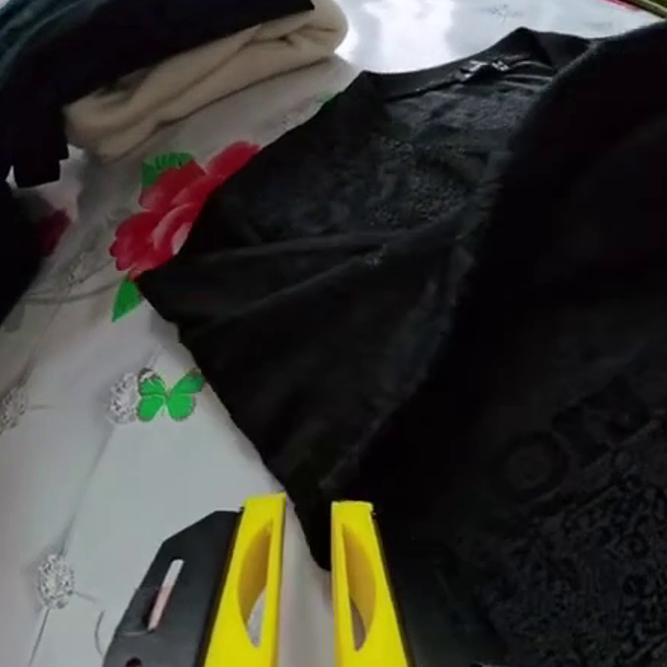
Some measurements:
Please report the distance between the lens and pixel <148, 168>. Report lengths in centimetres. 35.0 cm
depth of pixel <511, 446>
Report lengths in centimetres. 17.4 cm
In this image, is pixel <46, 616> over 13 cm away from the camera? Yes
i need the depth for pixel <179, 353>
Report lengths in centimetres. 24.3 cm
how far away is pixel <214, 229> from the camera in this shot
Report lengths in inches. 10.6 in
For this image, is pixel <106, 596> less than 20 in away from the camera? Yes
